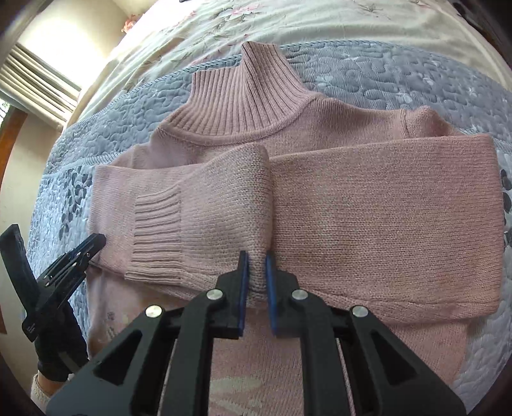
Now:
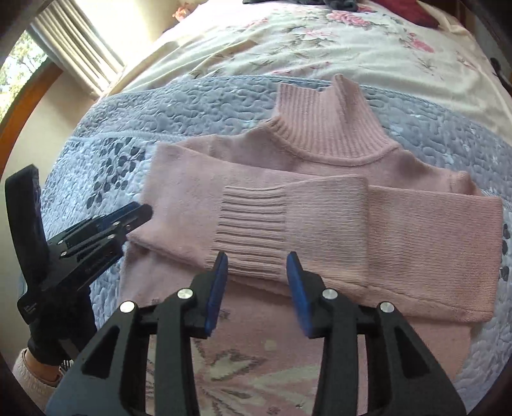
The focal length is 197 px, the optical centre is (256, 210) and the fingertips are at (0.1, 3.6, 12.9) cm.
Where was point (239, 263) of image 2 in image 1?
[148, 271]
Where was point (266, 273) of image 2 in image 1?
[169, 278]
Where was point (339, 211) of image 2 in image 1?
[225, 193]
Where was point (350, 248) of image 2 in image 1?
[239, 237]
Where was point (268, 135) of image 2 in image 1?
[167, 132]
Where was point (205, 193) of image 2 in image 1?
[127, 206]
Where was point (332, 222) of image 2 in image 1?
[219, 209]
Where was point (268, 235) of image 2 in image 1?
[168, 238]
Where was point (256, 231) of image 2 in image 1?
[159, 236]
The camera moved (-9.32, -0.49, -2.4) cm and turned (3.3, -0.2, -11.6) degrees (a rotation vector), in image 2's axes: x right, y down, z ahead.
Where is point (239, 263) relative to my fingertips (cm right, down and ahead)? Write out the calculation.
Same point in image 1: (148, 271)
Lens distortion: too large to triangulate
Depth ~ 17.9 cm
Right of the camera ~ -1.6 cm
Down from the camera ~ 5.0 cm
Offset = (right, down, depth) - fingertips = (-1.6, 5.0, 17.9) - (0.1, 3.6, 12.9) = (-1.7, 1.4, 5.0) cm
Would the fingertips close on that exact spot? no
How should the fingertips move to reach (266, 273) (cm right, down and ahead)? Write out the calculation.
Same point in image 1: (169, 278)
Lens distortion: too large to triangulate
Depth ~ 17.0 cm
Right of the camera ~ 0.9 cm
Down from the camera ~ 5.6 cm
Offset = (right, down, depth) - fingertips = (0.9, 5.6, 17.0) - (0.1, 3.6, 12.9) = (0.8, 2.0, 4.1) cm
Would the fingertips close on that exact spot? no
